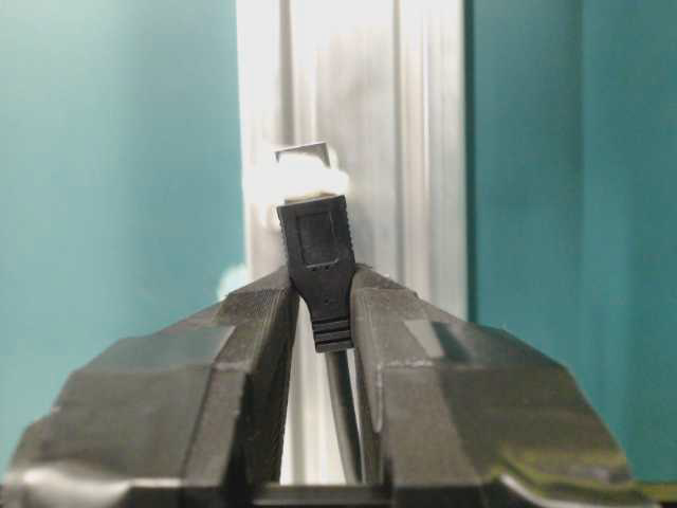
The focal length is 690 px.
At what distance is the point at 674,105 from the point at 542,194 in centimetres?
5.0

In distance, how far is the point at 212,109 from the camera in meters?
0.209

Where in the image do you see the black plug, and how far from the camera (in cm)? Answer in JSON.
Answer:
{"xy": [315, 247], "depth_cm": 15.4}

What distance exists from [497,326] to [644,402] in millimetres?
55

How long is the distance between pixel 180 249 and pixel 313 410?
0.064 metres

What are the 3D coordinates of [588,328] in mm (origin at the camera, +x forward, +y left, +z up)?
(219, -81, -21)

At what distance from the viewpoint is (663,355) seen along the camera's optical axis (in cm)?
22.1

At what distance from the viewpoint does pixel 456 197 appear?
0.202 metres

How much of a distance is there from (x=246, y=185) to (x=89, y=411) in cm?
14.2

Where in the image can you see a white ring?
(276, 187)

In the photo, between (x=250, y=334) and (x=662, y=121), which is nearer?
(x=250, y=334)

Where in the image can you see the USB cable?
[341,407]

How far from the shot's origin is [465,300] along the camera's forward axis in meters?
0.213

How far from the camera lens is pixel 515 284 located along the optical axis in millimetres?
217

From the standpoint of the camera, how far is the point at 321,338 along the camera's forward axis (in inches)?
6.26

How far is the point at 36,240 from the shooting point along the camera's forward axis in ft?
0.683

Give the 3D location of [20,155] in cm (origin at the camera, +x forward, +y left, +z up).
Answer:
(20.6, 9.4, 3.3)

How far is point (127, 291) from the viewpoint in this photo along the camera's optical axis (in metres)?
0.211

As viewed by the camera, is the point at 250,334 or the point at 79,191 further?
the point at 79,191
